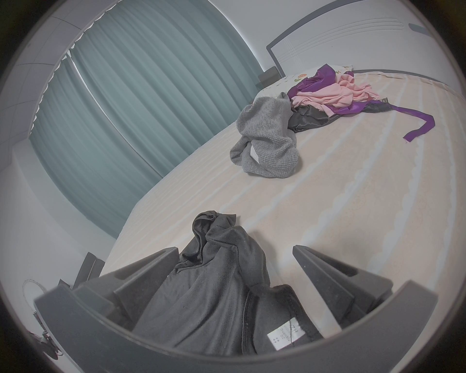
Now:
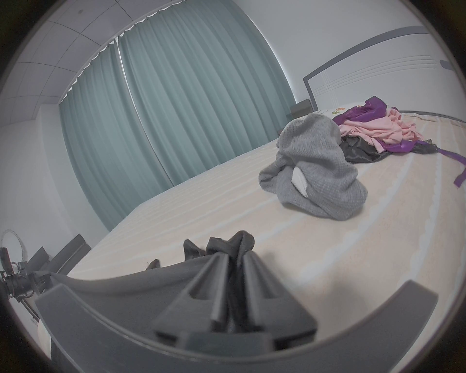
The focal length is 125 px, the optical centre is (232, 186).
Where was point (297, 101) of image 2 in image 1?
[264, 70]
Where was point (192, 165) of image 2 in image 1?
[175, 154]
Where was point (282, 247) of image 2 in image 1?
[246, 201]
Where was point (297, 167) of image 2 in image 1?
[251, 144]
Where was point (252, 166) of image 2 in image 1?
[227, 144]
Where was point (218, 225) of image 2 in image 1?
[205, 199]
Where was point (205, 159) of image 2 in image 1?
[184, 145]
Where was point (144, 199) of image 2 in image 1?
[139, 198]
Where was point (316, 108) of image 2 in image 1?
[283, 75]
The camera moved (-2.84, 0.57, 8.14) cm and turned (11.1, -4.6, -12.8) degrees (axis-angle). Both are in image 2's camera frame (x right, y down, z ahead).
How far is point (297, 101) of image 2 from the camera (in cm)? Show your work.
In image 1: (264, 70)
Lens distortion: too large to triangulate
Depth: about 117.4 cm
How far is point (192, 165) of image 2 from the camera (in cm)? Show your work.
In image 1: (175, 154)
Lens distortion: small
Corrected for the turn = (175, 154) rotated by (-11.1, 4.6, 12.8) degrees = (194, 169)
Disparity in y = 169 - 165 = 4 px, too small to triangulate
Depth: about 135.2 cm
